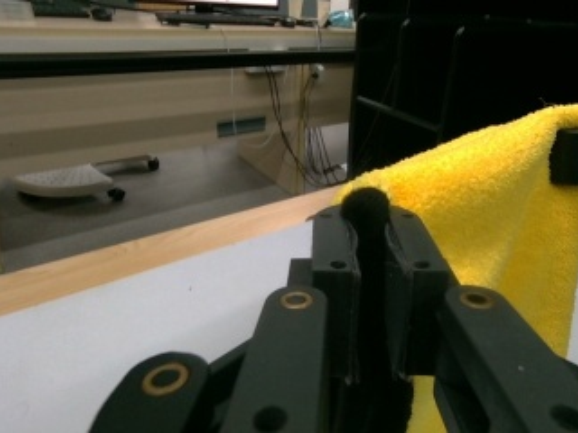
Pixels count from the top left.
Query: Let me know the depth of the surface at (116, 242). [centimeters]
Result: ~154 centimeters.
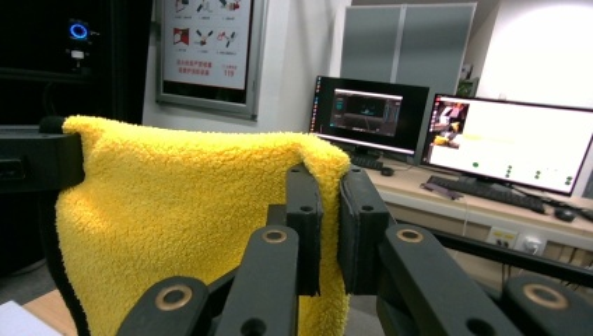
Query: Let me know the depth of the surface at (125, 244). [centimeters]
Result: ~14 centimeters.
